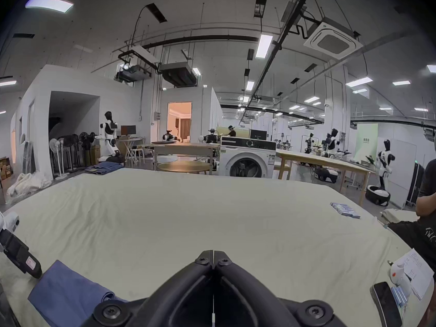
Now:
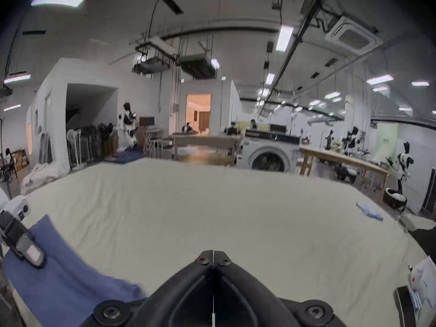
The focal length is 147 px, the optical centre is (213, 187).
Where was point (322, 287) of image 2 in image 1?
[287, 286]
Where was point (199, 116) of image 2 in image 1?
[181, 123]
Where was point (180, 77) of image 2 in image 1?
[162, 85]
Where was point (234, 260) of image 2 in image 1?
hidden
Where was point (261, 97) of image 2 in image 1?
[241, 103]
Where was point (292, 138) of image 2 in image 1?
[269, 143]
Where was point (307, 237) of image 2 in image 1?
[275, 238]
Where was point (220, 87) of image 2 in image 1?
[201, 95]
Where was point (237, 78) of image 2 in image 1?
[217, 86]
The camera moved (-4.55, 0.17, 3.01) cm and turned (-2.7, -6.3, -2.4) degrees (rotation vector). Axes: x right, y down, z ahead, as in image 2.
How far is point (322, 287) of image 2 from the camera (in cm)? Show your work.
Same point in image 1: (287, 286)
Lens distortion: too large to triangulate
Depth ~ 18.9 cm
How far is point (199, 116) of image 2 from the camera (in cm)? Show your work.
Same point in image 1: (181, 123)
Lens distortion: too large to triangulate
Depth ~ 625.3 cm
